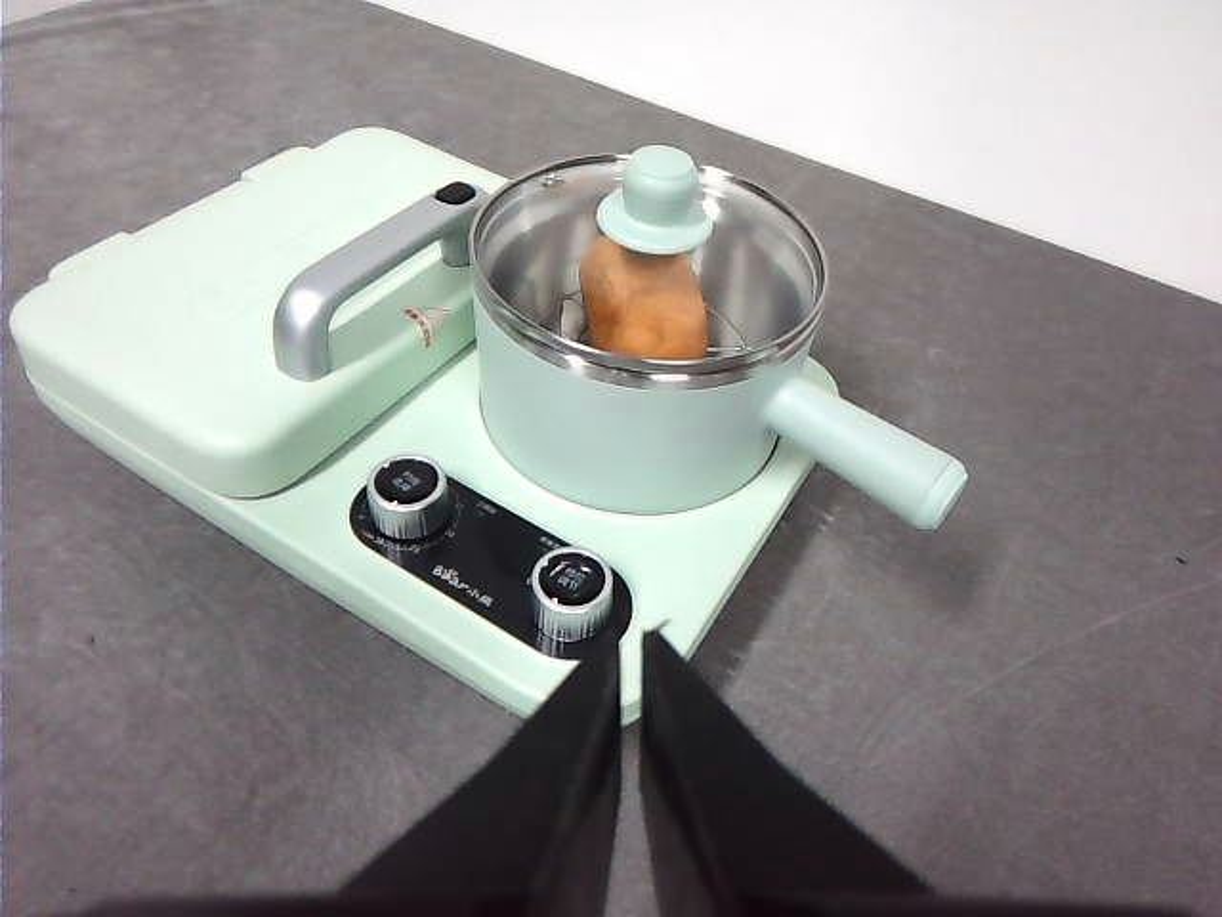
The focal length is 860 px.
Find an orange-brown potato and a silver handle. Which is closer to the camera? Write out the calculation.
Orange-brown potato: pixel (642, 297), depth ≈ 37.2 cm
Silver handle: pixel (440, 218), depth ≈ 41.2 cm
Comparison: 37.2 < 41.2
Closer to the camera: orange-brown potato
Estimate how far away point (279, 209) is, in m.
0.474
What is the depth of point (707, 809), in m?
0.077
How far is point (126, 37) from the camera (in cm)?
78.9
